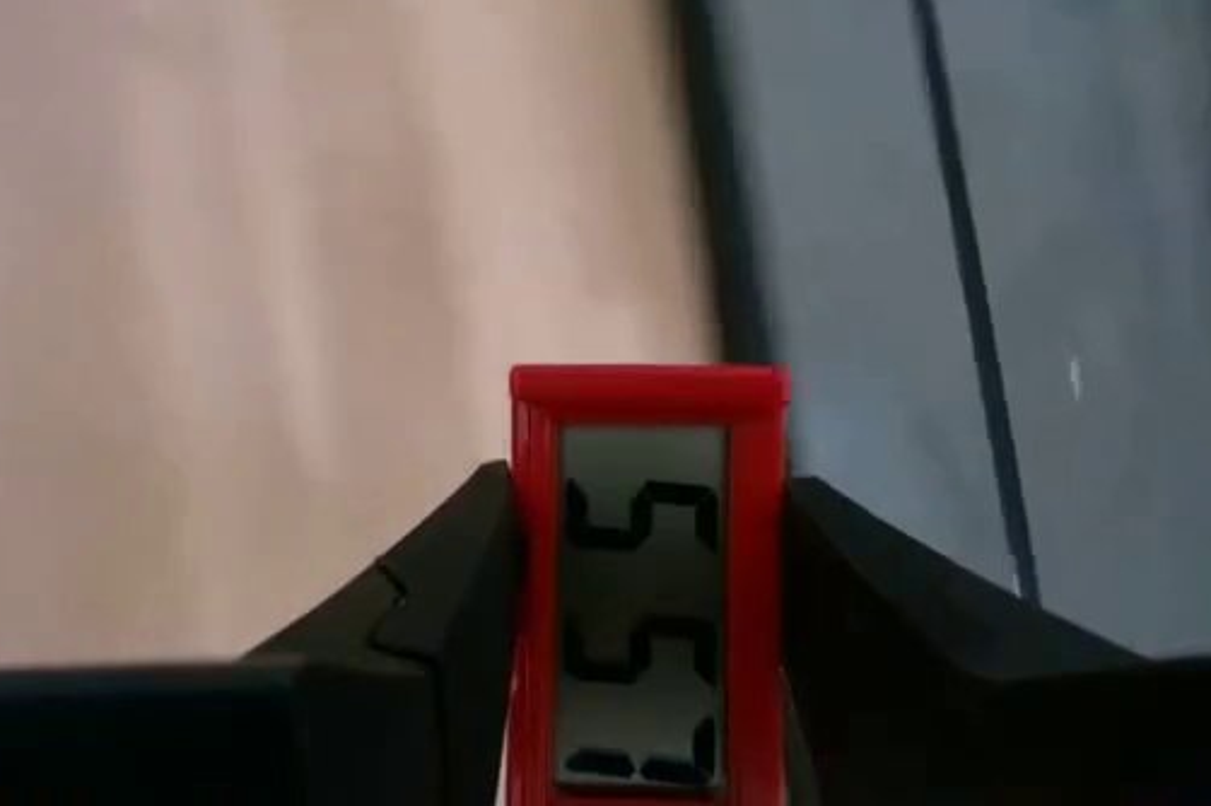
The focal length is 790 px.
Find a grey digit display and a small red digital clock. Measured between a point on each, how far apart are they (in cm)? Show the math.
Grey digit display: pixel (640, 505), depth ≈ 9.5 cm
Small red digital clock: pixel (652, 442), depth ≈ 9.6 cm
Offset across the image ≈ 0.8 cm
Depth offset = 9.6 − 9.5 = 0.1 cm
Straight-line distance = √(offset across the image² + depth offset²) = √(0.8² + 0.1²) = 0.8 cm
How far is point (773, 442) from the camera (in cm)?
9.3
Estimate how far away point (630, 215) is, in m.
0.299
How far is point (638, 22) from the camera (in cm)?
30.7
